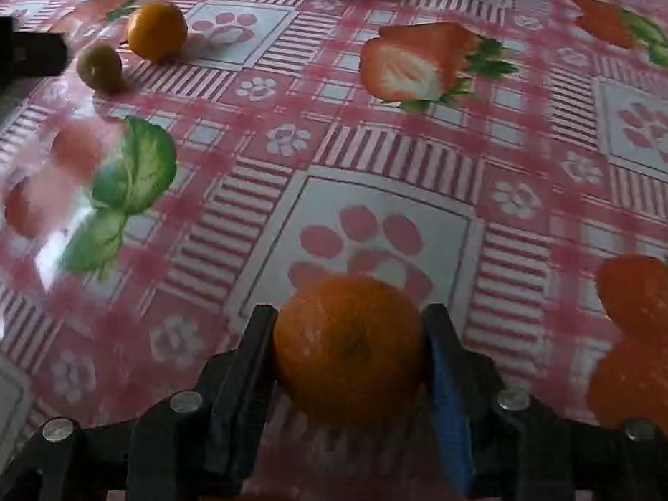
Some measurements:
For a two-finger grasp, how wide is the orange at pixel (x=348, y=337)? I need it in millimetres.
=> 35 millimetres
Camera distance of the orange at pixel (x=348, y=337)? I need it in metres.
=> 0.093 metres
